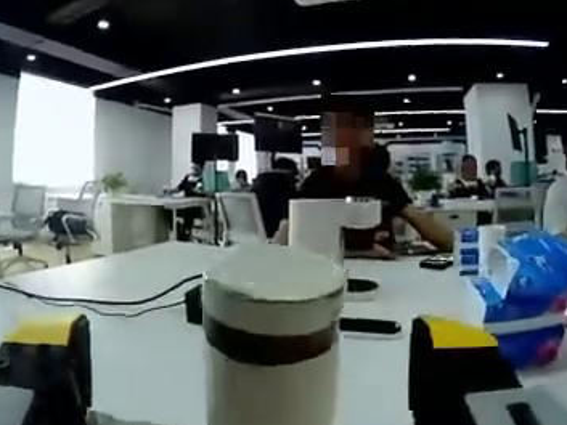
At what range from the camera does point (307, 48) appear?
12.885 ft

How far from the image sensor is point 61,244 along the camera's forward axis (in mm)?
2582

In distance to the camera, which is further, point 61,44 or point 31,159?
point 31,159

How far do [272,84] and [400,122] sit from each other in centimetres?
242.1

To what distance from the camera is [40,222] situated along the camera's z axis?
8.669 feet

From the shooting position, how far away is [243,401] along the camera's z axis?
0.405 feet

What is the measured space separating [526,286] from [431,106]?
598.9 centimetres

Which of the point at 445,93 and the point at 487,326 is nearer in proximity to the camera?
the point at 487,326

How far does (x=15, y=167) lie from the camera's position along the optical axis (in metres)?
3.805

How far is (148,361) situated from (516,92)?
621.6cm

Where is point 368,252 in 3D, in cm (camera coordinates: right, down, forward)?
(28.5, 13.7, 110.7)

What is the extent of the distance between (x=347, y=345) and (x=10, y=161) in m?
5.233

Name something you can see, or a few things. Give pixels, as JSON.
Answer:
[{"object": "blue pack", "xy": [534, 276]}, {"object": "cable", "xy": [84, 302]}]

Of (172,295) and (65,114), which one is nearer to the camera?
(172,295)

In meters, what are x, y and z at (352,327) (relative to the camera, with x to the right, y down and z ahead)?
(0.121, 0.200, 0.553)

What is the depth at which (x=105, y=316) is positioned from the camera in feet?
1.801

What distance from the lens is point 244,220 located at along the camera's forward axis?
261.6 centimetres

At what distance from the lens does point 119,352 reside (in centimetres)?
43.4
